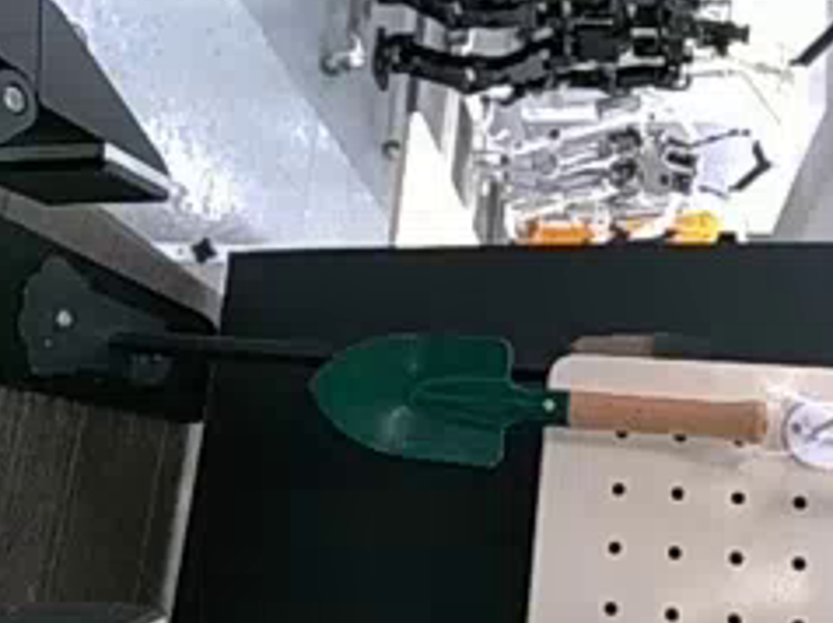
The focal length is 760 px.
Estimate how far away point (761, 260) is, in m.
0.473
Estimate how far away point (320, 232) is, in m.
2.319
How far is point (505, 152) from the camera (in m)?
3.860
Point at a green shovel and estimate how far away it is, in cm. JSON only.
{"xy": [432, 397], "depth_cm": 36.9}
